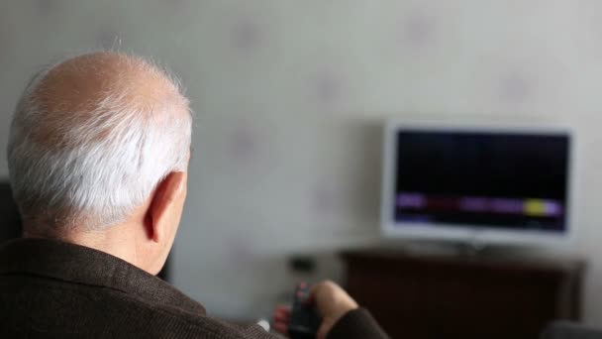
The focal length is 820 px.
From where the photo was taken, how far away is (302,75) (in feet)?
13.2

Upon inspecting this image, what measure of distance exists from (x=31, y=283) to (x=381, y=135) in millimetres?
3104

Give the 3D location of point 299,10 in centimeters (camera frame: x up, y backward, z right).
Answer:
(78, -401, -1)

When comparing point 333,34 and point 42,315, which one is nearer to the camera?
point 42,315

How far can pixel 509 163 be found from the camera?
354cm

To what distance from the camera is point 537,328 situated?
330cm

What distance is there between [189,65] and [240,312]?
51.3 inches

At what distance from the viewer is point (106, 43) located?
14.3 ft

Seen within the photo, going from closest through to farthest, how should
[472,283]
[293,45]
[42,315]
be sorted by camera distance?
[42,315] → [472,283] → [293,45]

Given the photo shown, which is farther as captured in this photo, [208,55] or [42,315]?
[208,55]

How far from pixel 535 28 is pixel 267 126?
1360 millimetres

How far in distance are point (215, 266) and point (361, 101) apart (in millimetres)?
1166

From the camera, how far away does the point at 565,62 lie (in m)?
3.56

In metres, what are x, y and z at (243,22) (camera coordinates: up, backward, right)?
(0.74, -4.13, -0.29)

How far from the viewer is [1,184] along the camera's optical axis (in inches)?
153

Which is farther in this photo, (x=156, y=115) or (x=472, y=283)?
(x=472, y=283)

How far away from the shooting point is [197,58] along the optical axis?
423 cm

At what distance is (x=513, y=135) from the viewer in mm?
3539

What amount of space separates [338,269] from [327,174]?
0.47m

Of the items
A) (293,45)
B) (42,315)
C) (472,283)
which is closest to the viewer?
(42,315)

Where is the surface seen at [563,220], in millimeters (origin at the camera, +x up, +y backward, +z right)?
(-215, -3451, 1110)

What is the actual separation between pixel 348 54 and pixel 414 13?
37 cm

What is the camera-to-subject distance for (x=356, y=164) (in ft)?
13.0
